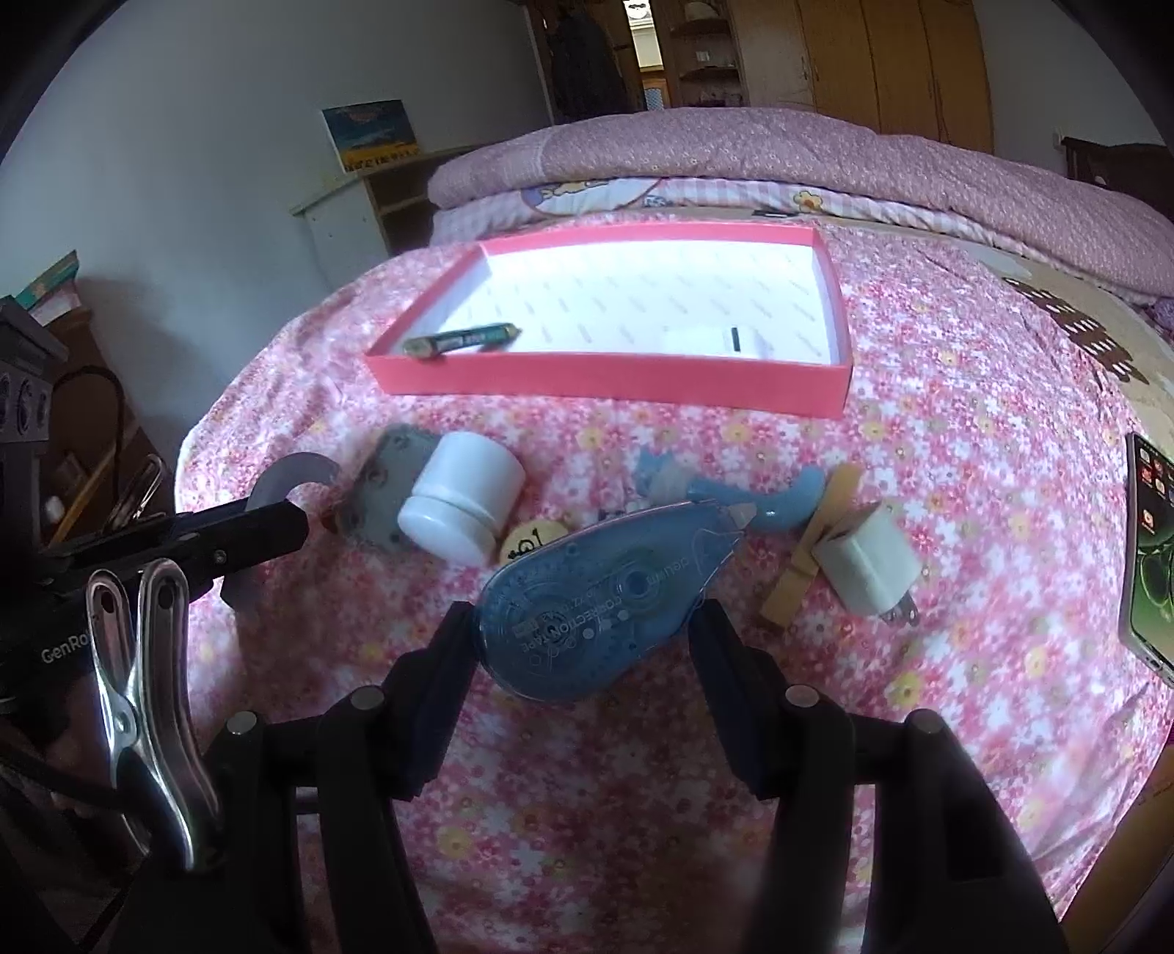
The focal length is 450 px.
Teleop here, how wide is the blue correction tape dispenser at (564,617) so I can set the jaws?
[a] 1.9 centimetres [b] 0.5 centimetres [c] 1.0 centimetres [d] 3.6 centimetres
d
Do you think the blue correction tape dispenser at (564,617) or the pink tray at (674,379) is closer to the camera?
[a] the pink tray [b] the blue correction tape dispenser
b
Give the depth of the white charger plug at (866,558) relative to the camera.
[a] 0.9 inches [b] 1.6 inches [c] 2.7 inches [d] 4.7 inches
d
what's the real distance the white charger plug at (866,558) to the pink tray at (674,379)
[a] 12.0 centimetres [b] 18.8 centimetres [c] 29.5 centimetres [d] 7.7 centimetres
a
